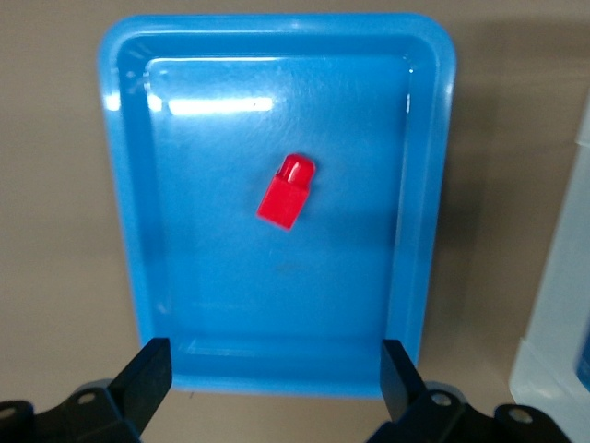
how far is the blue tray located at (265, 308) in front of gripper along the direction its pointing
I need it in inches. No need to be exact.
7 in
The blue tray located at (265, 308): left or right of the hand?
left
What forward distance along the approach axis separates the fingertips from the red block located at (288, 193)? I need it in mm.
131 mm
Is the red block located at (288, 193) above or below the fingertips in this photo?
above
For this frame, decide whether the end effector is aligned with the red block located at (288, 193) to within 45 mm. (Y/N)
N
